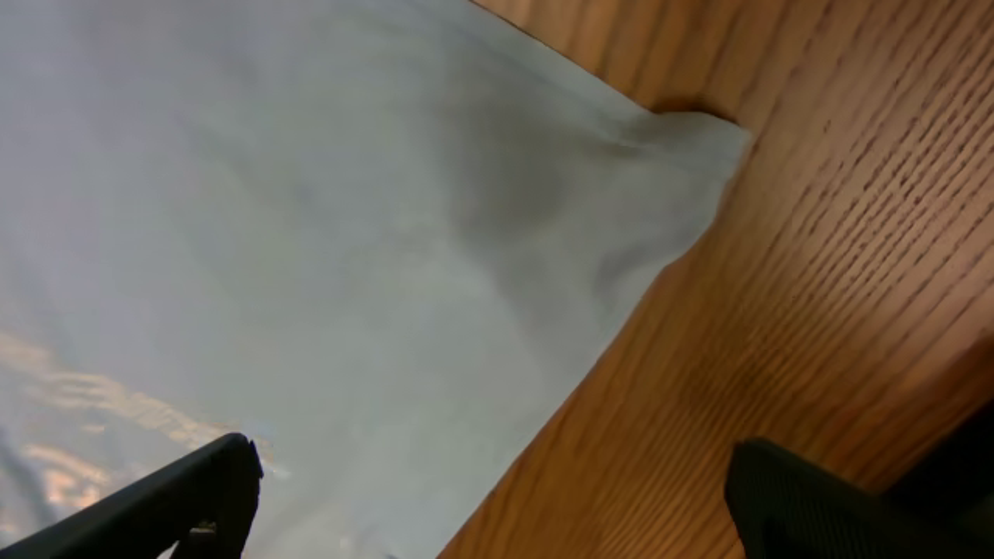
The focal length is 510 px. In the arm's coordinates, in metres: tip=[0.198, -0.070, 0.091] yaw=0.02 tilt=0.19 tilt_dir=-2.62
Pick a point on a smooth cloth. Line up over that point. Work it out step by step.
Smooth cloth: at (350, 215)
Going straight down, the gripper lands at: (540, 240)
Gap right in the image: about -0.072 m
Gap up in the image: about 0.004 m
Image right, in the arm's axes = (cos(yaw), sin(yaw)) = (cos(0.02), sin(0.02)) = (1.000, 0.020)
Image up, in the arm's axes = (-sin(yaw), cos(yaw)) = (-0.020, 1.000)
Move = gap right * image right + gap up * image up = -0.072 * (1.000, 0.020) + 0.004 * (-0.020, 1.000) = (-0.072, 0.003) m
Target = tip + move = (0.198, -0.070) + (-0.072, 0.003) = (0.126, -0.067) m
Length of the move = sqrt((-0.072)^2 + 0.003^2) = 0.072 m
Lined up before the move (within 0.02 m)? 0.072 >= 0.02, so no
